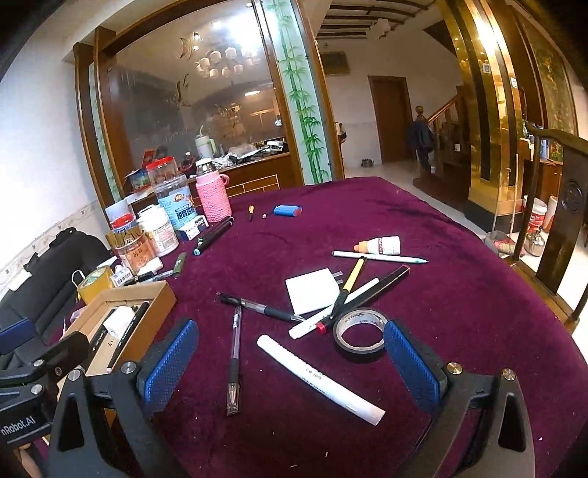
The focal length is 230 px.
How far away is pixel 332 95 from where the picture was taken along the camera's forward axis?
3.64 meters

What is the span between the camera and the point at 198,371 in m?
0.21

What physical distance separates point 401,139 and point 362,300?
17.036ft

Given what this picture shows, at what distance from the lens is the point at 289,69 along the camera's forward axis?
1067mm

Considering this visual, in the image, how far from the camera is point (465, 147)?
2.22m

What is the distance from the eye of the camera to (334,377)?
0.584ft

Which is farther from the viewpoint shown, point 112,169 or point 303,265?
point 112,169

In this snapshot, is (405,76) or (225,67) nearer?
(225,67)

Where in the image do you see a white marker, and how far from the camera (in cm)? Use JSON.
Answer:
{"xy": [317, 375], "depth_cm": 17.0}

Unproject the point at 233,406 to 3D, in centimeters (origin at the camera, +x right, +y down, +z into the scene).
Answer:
(-5.0, 13.5, 16.1)

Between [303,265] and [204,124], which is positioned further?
[204,124]

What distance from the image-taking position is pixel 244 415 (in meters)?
0.16

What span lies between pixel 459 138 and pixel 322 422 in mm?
3763

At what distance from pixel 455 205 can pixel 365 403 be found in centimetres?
266.3

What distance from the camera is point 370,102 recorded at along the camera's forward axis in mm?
3715

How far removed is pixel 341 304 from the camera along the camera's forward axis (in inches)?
9.24

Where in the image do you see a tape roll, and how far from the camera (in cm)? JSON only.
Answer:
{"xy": [362, 334], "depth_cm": 21.3}

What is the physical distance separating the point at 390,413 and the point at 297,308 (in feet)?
0.50

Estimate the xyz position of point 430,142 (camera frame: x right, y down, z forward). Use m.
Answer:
(1.875, -1.494, 2.337)
